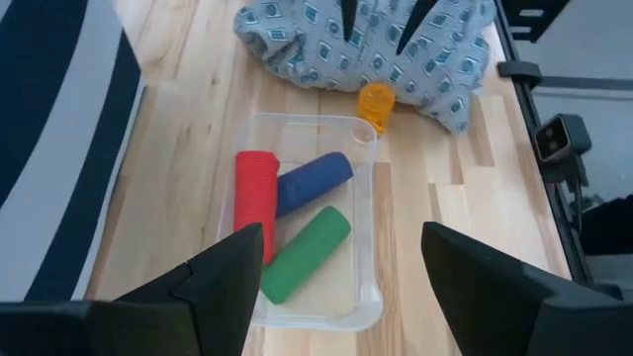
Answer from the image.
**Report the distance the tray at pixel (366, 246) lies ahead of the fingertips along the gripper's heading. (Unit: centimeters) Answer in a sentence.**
In the pointing direction, the distance still to close between the jaws and the tray at pixel (366, 246) is 20.9 cm.

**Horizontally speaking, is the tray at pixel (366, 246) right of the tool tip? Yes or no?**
Yes.

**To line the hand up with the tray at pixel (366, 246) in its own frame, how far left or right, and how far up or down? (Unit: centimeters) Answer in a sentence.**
The sideways and vertical offset from the gripper's axis to the tray at pixel (366, 246) is 4.1 cm right and 13.1 cm down.

